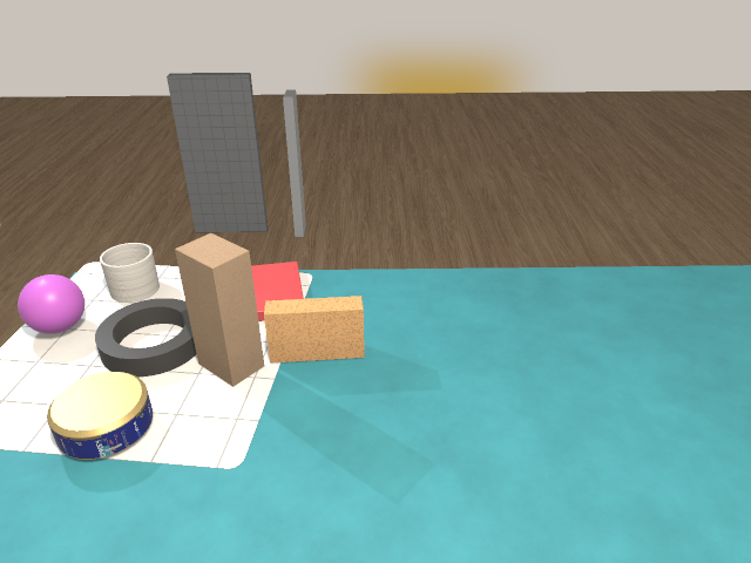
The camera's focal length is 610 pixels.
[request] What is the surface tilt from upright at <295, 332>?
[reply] 0°
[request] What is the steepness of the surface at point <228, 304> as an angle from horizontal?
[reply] 90°
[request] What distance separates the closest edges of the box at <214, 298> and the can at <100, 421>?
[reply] 68 mm
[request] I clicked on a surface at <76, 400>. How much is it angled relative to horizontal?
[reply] 0°
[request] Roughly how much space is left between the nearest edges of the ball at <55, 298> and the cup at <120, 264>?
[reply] 37 mm
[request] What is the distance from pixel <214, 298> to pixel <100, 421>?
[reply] 143 mm
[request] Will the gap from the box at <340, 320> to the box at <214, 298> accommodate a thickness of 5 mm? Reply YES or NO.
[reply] YES
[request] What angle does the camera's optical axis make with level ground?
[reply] 32°
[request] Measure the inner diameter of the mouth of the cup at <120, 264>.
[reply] 55 mm
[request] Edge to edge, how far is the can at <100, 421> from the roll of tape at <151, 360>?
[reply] 28 mm
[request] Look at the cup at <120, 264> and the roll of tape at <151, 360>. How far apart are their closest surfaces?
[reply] 40 mm
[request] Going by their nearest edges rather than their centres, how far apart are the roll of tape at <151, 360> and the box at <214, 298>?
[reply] 14 mm
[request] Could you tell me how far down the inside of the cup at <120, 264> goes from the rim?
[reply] 47 mm
